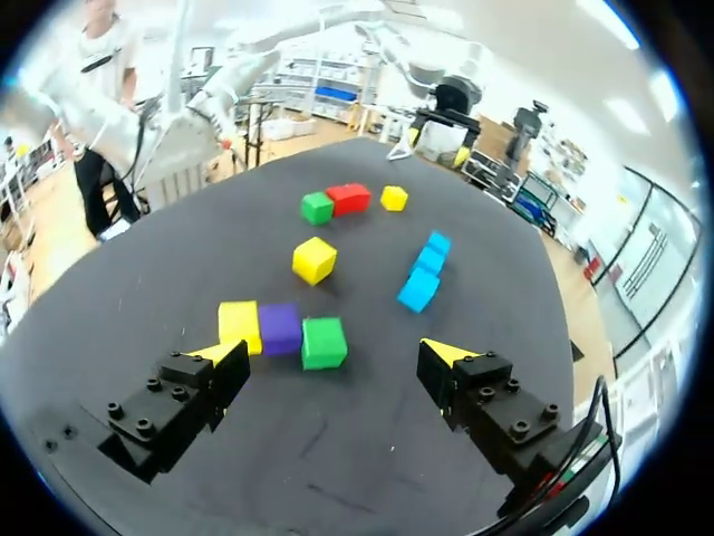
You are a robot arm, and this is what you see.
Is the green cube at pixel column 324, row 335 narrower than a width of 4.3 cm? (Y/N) Y.
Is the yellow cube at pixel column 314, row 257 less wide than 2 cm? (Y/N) N.
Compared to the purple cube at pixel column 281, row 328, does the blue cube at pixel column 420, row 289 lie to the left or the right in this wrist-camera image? Right.
